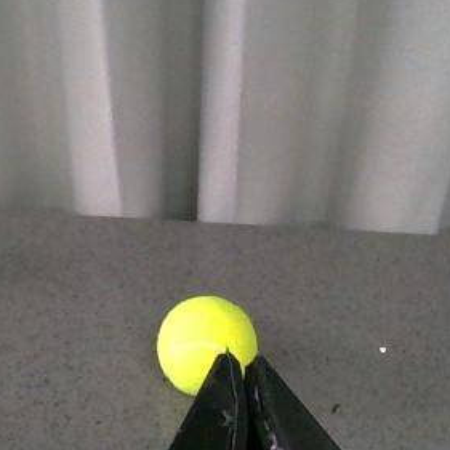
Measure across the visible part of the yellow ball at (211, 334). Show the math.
Actual span ≈ 6.5 cm
Opposite edges: (159, 363), (246, 316)
Apparent span = √((246 - 159)² + (363 - 316)²) = 99 px
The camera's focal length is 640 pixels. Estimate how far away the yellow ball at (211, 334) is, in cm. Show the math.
Distance from the camera = focal length · actual span / apparent span = 640 · 6.5 / 99 = 42.0 cm
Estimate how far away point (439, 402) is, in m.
0.44
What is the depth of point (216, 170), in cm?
60.4
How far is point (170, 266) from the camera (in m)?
0.57
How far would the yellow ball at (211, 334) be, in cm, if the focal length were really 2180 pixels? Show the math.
Distance from the camera = focal length · actual span / apparent span = 2180 · 6.5 / 99 = 143.1 cm
